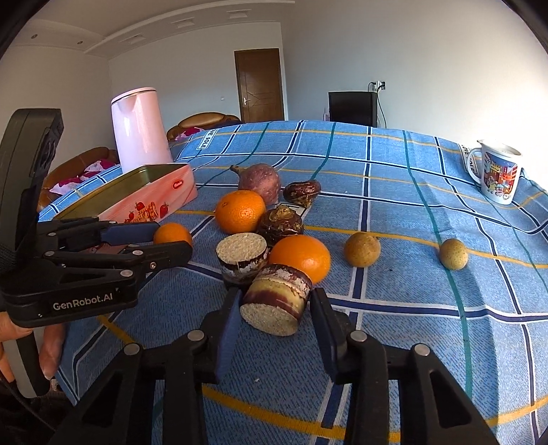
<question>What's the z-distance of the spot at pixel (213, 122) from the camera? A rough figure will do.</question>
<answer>About 344 centimeters.</answer>
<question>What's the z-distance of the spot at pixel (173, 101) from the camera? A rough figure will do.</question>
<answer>About 349 centimeters.</answer>
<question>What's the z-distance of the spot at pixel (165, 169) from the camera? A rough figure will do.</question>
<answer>About 31 centimeters.</answer>
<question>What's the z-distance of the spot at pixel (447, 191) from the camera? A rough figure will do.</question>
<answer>About 25 centimeters.</answer>
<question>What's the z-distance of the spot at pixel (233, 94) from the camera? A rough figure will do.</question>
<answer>About 376 centimeters.</answer>
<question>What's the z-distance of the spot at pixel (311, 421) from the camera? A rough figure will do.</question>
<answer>About 7 centimeters.</answer>
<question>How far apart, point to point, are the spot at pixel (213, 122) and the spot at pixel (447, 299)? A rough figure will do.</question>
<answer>Estimated: 396 centimeters.</answer>
